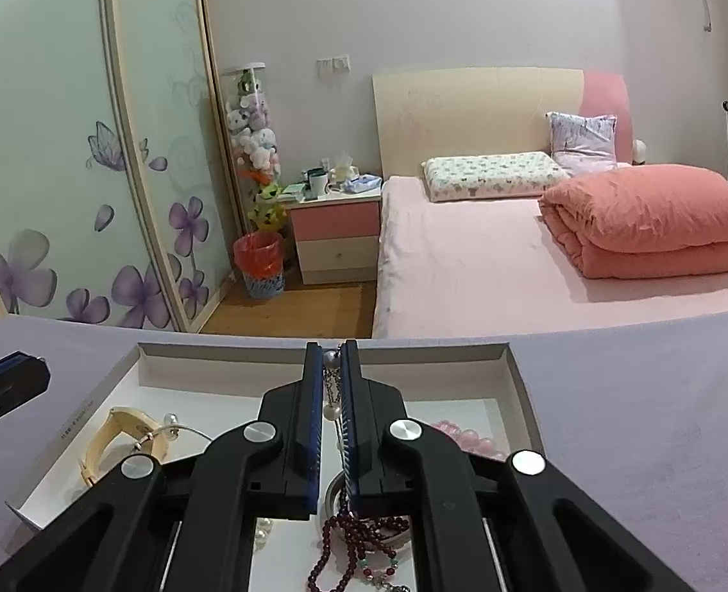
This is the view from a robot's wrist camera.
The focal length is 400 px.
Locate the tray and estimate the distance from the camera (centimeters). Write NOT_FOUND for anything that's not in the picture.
(516, 392), 26 cm
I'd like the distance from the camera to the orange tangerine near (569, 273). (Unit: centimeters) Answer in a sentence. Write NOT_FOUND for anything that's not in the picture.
NOT_FOUND
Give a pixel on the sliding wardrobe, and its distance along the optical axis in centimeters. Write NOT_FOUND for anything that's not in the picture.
(44, 126), 85 cm
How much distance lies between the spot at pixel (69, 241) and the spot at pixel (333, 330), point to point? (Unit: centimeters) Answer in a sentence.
A straight line from the spot at pixel (69, 241) to the spot at pixel (333, 330) would be 112 cm long.
